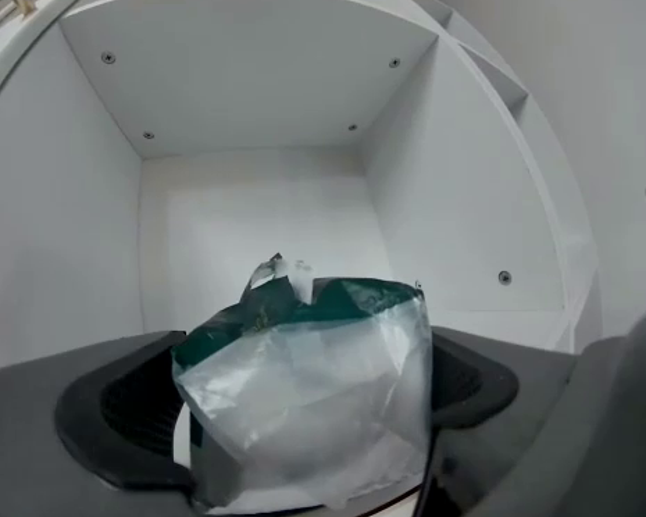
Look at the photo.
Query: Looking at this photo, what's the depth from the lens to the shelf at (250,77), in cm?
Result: Around 17.4 centimetres.
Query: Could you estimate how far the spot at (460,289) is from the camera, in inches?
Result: Around 9.4 inches.
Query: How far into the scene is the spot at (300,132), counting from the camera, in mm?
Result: Around 301 millimetres.
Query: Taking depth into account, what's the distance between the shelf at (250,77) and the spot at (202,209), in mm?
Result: Around 196 millimetres.
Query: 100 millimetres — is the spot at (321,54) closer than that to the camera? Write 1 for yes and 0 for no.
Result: 0
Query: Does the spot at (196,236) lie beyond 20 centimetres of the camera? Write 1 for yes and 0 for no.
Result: 1
